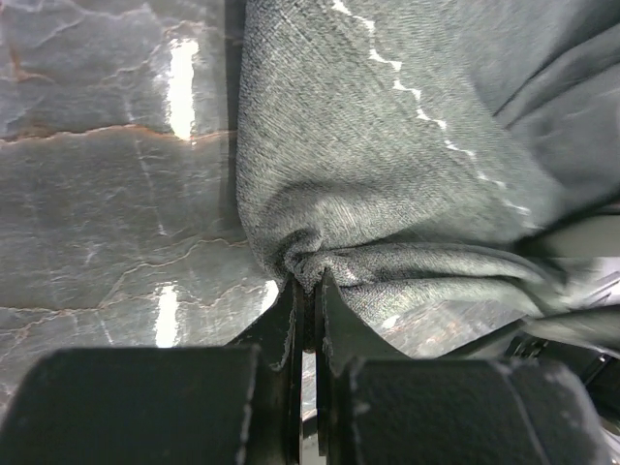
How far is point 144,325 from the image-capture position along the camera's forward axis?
135mm

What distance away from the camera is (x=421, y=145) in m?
0.164

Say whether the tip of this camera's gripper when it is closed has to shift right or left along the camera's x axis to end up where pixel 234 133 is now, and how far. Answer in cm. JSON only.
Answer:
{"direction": "left", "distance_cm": 2.3}

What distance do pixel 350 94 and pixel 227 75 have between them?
45 millimetres

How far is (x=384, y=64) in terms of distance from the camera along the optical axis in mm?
135

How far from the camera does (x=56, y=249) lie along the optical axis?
0.343 feet

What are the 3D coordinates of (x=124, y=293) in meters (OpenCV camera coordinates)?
(-0.063, 0.019, 0.124)

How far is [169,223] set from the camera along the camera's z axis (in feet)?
0.394

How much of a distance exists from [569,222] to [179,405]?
0.774 ft

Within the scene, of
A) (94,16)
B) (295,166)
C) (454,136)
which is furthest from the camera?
(454,136)

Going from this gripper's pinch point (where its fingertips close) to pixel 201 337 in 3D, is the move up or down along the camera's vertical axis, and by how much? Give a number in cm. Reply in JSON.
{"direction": "down", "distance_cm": 2.3}

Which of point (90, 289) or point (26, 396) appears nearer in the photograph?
point (26, 396)

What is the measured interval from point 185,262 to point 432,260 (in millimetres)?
118

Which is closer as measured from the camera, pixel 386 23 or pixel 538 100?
pixel 386 23

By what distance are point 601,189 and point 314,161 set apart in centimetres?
18.5

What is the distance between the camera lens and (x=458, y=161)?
0.584ft

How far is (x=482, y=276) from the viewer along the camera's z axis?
0.210 m

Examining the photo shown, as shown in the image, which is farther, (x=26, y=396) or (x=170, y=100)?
(x=170, y=100)

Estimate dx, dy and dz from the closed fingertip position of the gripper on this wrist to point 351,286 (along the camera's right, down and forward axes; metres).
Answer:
(0.017, 0.004, 0.018)

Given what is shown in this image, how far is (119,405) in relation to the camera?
0.100 ft

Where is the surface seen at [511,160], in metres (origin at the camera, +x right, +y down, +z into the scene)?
(0.102, -0.038, 0.195)

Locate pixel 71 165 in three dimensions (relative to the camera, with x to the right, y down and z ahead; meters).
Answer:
(-0.063, -0.018, 0.096)

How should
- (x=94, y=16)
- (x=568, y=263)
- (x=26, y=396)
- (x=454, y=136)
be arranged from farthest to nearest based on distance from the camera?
(x=568, y=263) → (x=454, y=136) → (x=94, y=16) → (x=26, y=396)

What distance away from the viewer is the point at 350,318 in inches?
3.83

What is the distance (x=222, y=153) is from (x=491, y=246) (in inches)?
6.66

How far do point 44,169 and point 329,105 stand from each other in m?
0.086

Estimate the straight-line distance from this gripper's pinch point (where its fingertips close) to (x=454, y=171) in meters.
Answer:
0.089
